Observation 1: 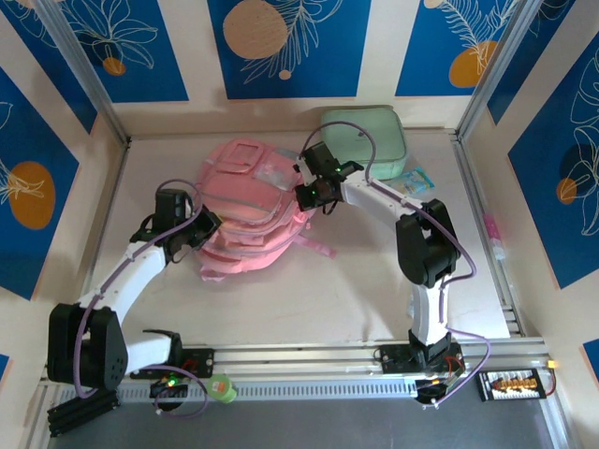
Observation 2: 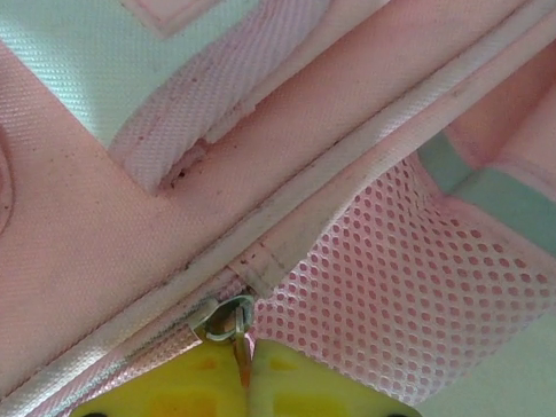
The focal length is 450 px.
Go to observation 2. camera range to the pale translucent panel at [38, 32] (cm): 8.7
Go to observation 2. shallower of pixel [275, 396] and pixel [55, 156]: pixel [275, 396]
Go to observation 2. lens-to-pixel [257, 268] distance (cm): 9.2
